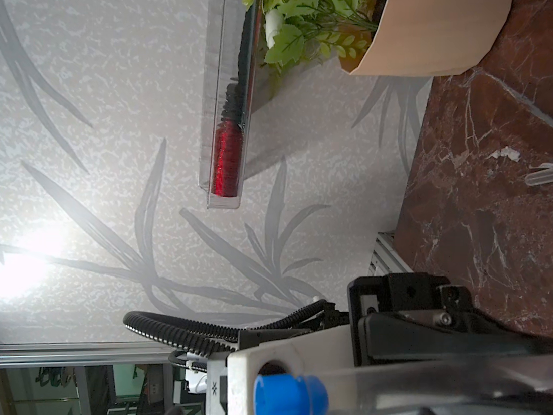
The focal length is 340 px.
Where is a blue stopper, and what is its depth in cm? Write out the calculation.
Location: (289, 400)
Edge pixels: (254, 410), (328, 405)
Size in pixels = √((328 − 254)² + (410 − 405)²) = 74 px
Actual size ≈ 2.2 cm
Depth = focal length × actual size / size in pixels = 340 × 2.2 / 74 = 10.1 cm
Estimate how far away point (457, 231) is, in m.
0.524
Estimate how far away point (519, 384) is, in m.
0.125
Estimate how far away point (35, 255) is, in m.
0.658
